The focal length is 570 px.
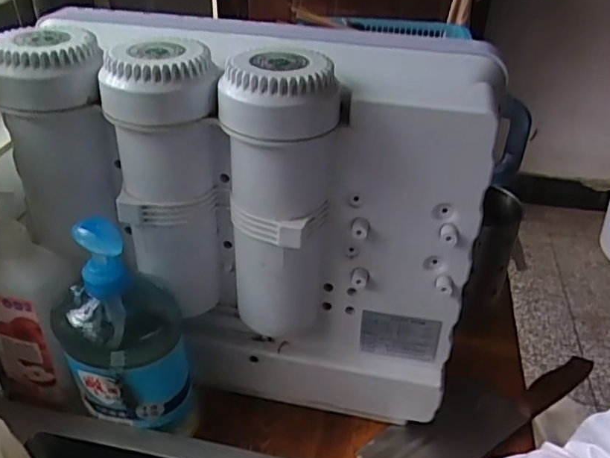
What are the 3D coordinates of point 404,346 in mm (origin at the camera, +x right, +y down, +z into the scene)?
(103, 121, 594)

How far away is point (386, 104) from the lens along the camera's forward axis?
46.0 centimetres

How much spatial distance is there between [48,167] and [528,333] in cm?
157.6

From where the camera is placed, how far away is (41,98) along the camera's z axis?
476 mm

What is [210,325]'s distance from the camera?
24.50 inches

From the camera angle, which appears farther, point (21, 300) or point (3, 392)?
point (3, 392)

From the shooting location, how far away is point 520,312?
1807mm

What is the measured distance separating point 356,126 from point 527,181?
6.116ft

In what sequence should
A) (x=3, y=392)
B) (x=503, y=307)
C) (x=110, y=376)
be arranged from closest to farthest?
1. (x=110, y=376)
2. (x=3, y=392)
3. (x=503, y=307)

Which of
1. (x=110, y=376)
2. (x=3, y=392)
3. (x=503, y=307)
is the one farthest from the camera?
(x=503, y=307)

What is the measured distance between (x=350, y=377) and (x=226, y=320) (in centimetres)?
14.6

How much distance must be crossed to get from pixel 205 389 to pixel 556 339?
4.331 feet

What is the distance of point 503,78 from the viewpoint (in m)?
0.50

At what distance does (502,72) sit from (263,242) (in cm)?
25.9

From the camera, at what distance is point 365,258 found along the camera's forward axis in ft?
1.80

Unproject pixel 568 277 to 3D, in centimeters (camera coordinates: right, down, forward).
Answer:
(89.2, 16.2, 194.2)

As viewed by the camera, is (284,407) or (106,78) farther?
(284,407)

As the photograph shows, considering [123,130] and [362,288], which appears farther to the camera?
[362,288]

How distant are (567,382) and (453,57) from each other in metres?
0.41

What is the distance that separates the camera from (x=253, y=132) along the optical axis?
17.48 inches

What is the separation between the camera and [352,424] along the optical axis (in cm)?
64.2

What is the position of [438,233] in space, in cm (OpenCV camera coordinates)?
(12.1, 0.4, 51.8)

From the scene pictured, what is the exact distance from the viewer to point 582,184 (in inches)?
88.45
